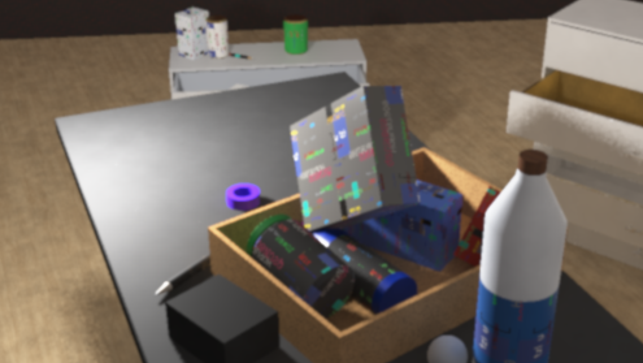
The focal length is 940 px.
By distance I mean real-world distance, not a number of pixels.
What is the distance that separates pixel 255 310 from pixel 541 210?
38.9cm

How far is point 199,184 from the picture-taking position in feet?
5.13

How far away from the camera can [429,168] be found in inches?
59.26

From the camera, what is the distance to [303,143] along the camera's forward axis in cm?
133.2

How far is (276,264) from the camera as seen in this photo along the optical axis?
3.942ft

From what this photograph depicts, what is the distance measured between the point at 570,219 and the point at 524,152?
1831 mm

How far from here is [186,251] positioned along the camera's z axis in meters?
1.39

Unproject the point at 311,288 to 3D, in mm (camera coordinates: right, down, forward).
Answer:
(-13, 131, 1163)

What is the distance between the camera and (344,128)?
1234 mm

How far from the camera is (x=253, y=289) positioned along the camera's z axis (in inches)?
48.99

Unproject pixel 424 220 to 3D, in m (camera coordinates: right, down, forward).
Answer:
(0.143, 0.054, 1.309)

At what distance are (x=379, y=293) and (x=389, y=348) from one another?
76 millimetres

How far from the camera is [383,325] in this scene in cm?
113.6

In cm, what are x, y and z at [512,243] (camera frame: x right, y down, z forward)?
(20.2, 6.6, 98.8)

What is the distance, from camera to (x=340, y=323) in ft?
4.05
